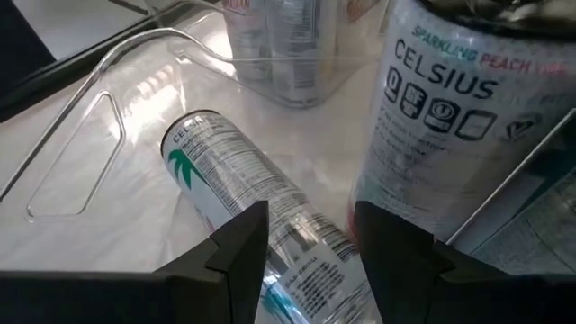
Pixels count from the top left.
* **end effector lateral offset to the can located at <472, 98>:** 0.035 meters to the right
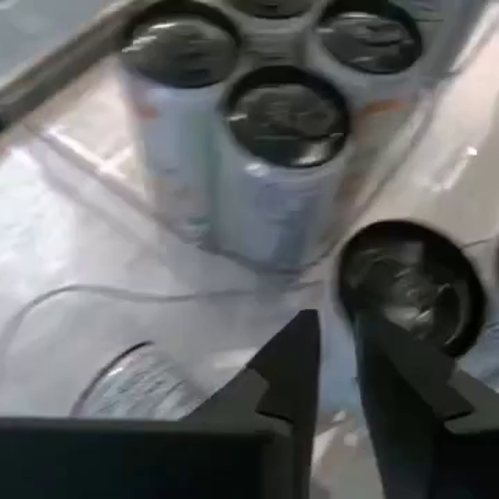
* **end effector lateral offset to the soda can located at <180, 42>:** 0.061 meters to the left
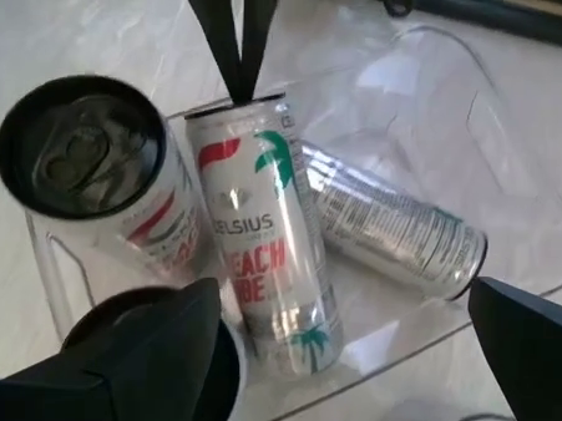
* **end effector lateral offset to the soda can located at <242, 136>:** 0.043 meters to the left
